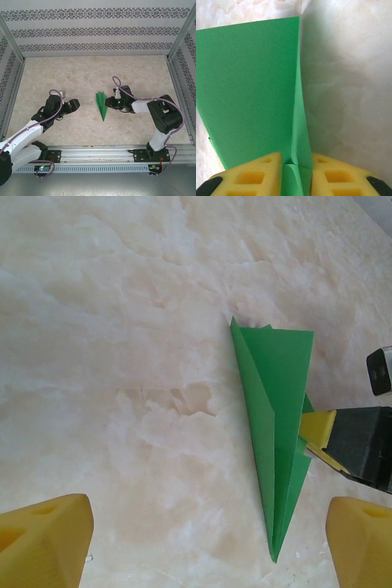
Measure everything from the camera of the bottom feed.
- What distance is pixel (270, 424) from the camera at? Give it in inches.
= 9.2
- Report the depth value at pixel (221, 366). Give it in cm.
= 27.8
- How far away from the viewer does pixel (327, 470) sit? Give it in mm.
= 348
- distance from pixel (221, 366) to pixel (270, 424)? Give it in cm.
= 7.1
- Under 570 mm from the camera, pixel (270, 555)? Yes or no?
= Yes.
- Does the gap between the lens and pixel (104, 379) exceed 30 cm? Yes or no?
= No.
